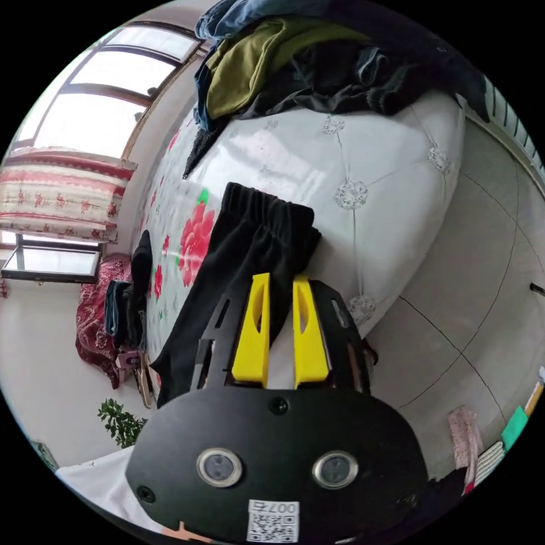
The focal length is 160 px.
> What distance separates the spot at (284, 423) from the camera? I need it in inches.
The depth is 1.5 in.
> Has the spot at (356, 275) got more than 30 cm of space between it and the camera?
no
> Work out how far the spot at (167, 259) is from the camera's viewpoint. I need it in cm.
Somewhere near 51.6 cm.
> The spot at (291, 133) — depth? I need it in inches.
Its depth is about 8.4 in.
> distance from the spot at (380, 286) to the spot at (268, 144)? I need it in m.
0.288 m
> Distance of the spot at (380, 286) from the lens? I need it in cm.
It's roughly 13.6 cm from the lens.
